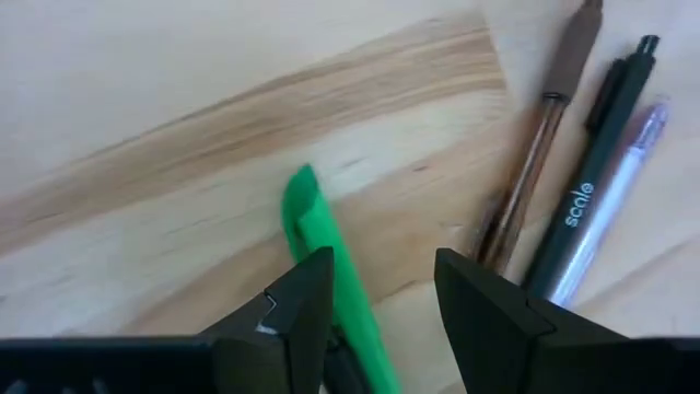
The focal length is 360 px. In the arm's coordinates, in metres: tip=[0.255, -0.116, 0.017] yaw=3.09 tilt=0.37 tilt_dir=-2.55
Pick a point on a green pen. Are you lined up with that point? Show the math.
Green pen: pixel (317, 224)
Where the gripper would land: (367, 249)
Gap right in the picture: about -0.019 m
Gap up in the picture: about 0.011 m
Picture right, in the arm's axes = (cos(yaw), sin(yaw)) = (cos(3.09), sin(3.09)) = (-0.999, 0.052)
Picture up, in the arm's axes = (-sin(yaw), cos(yaw)) = (-0.052, -0.999)
Move = gap right * picture right + gap up * picture up = -0.019 * (-0.999, 0.052) + 0.011 * (-0.052, -0.999) = (0.018, -0.012) m
Goal = tip + move = (0.255, -0.116) + (0.018, -0.012) = (0.273, -0.128) m
Length of the move = sqrt(0.018^2 + (-0.012)^2) = 0.022 m
Lined up (within 0.02 m)? 0.022 >= 0.02, so no
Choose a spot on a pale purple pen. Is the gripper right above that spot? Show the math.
Pale purple pen: pixel (629, 165)
Where the gripper would land: (367, 249)
Gap right in the picture: about 0.101 m
Gap up in the picture: about 0.029 m
Picture right, in the arm's axes = (cos(yaw), sin(yaw)) = (cos(3.09), sin(3.09)) = (-0.999, 0.052)
Picture up, in the arm's axes = (-sin(yaw), cos(yaw)) = (-0.052, -0.999)
Move = gap right * picture right + gap up * picture up = 0.101 * (-0.999, 0.052) + 0.029 * (-0.052, -0.999) = (-0.102, -0.024) m
Goal = tip + move = (0.255, -0.116) + (-0.102, -0.024) = (0.153, -0.140) m
Length of the move = sqrt((-0.102)^2 + (-0.024)^2) = 0.105 m
Lined up (within 0.02 m)? 0.105 >= 0.02, so no
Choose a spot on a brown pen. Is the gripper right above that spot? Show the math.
Brown pen: pixel (541, 141)
Where the gripper would land: (367, 249)
Gap right in the picture: about 0.066 m
Gap up in the picture: about 0.038 m
Picture right, in the arm's axes = (cos(yaw), sin(yaw)) = (cos(3.09), sin(3.09)) = (-0.999, 0.052)
Picture up, in the arm's axes = (-sin(yaw), cos(yaw)) = (-0.052, -0.999)
Move = gap right * picture right + gap up * picture up = 0.066 * (-0.999, 0.052) + 0.038 * (-0.052, -0.999) = (-0.068, -0.035) m
Goal = tip + move = (0.255, -0.116) + (-0.068, -0.035) = (0.187, -0.151) m
Length of the move = sqrt((-0.068)^2 + (-0.035)^2) = 0.076 m
Lined up (within 0.02 m)? 0.076 >= 0.02, so no
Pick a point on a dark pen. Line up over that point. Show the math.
Dark pen: pixel (596, 175)
Where the gripper would land: (367, 249)
Gap right in the picture: about 0.088 m
Gap up in the picture: about 0.026 m
Picture right, in the arm's axes = (cos(yaw), sin(yaw)) = (cos(3.09), sin(3.09)) = (-0.999, 0.052)
Picture up, in the arm's axes = (-sin(yaw), cos(yaw)) = (-0.052, -0.999)
Move = gap right * picture right + gap up * picture up = 0.088 * (-0.999, 0.052) + 0.026 * (-0.052, -0.999) = (-0.089, -0.021) m
Goal = tip + move = (0.255, -0.116) + (-0.089, -0.021) = (0.166, -0.137) m
Length of the move = sqrt((-0.089)^2 + (-0.021)^2) = 0.091 m
Lined up already (within 0.02 m)? 0.091 >= 0.02, so no
